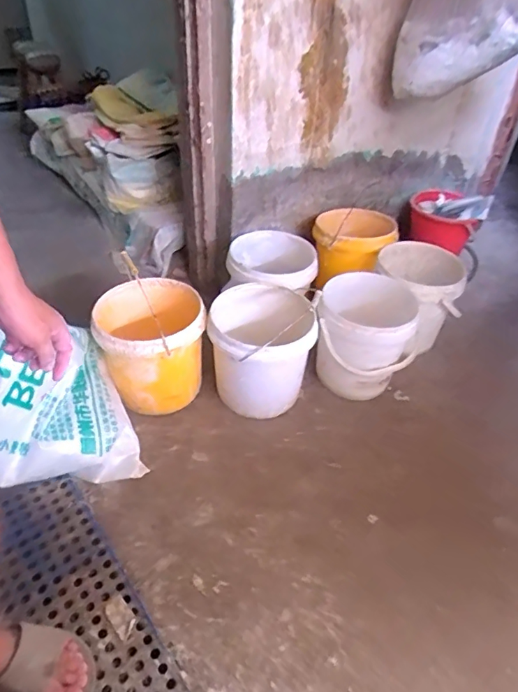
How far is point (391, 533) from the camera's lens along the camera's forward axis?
3.560ft

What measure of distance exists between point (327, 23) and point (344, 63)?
0.129 meters

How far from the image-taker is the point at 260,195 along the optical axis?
60.69 inches

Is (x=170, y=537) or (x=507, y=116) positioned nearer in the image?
(x=170, y=537)

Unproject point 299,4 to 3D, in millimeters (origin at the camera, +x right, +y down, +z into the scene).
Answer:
(106, -904, 1306)

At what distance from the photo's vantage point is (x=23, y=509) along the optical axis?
1036 millimetres

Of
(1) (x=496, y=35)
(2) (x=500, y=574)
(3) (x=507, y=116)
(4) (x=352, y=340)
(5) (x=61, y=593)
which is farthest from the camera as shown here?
(3) (x=507, y=116)

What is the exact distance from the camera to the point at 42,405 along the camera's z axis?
1.023m

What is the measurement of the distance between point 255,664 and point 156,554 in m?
0.284

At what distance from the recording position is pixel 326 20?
4.603 feet

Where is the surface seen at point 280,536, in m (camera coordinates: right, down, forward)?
(0.048, 0.412, 1.067)

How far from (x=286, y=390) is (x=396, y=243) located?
675 mm

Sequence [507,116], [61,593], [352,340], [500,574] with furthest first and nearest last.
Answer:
[507,116] → [352,340] → [500,574] → [61,593]

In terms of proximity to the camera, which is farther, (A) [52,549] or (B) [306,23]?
(B) [306,23]

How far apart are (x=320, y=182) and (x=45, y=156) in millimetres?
1592

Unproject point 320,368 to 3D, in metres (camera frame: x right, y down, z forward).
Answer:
(0.167, 0.062, 1.347)

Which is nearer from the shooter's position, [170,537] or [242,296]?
[170,537]

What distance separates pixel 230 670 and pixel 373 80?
168.4 centimetres

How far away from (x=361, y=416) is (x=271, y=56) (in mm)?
1008

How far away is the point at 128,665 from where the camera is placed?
0.820 m

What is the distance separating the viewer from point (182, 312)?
1.306 metres

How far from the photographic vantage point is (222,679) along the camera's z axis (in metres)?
0.846

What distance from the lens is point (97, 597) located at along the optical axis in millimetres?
908
